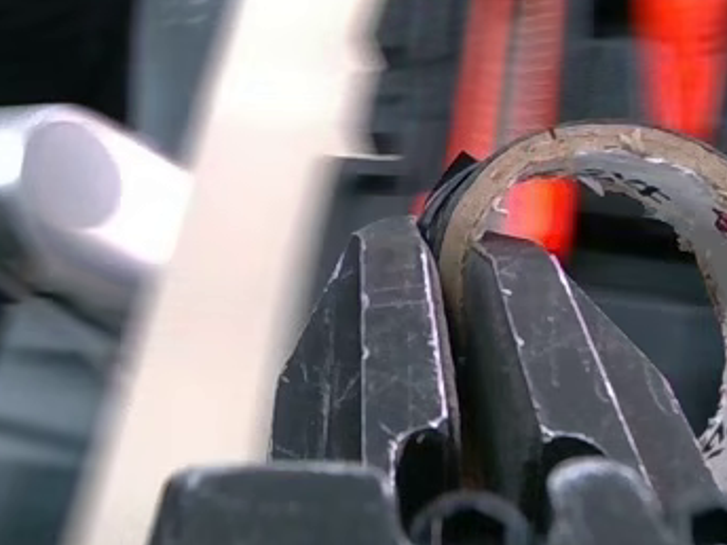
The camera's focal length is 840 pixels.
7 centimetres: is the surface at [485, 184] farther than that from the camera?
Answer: yes
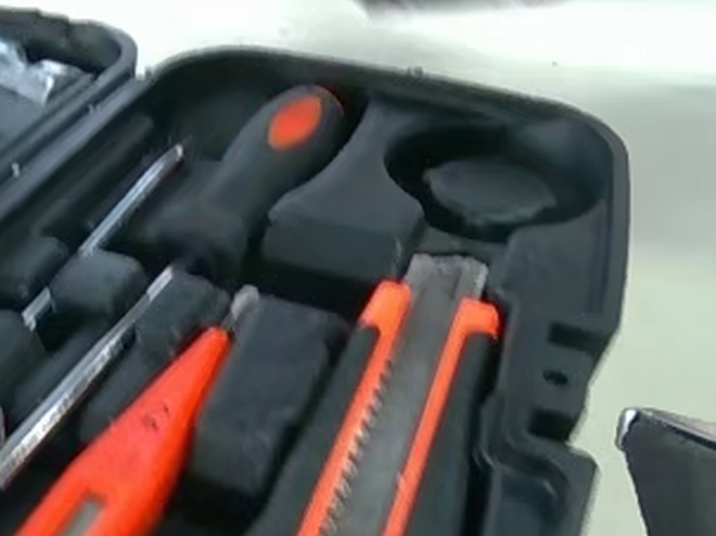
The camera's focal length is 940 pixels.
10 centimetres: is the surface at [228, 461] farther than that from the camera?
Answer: yes
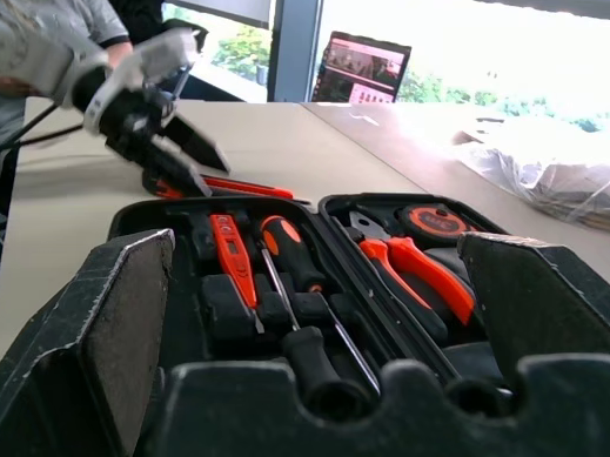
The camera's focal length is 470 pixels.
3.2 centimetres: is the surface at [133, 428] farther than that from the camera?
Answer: yes
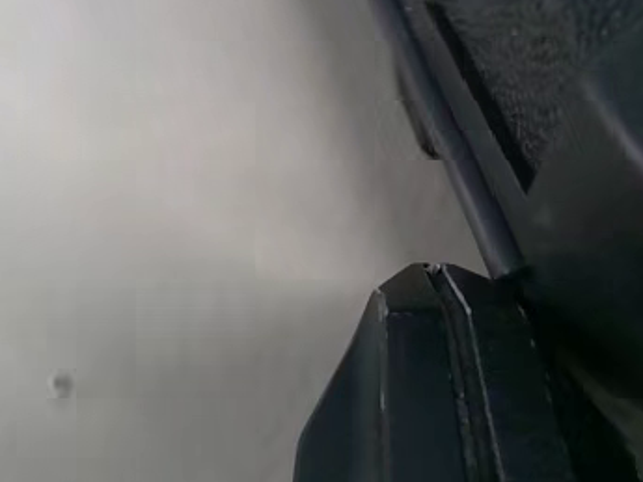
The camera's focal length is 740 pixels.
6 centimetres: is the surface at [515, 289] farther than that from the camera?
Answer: yes
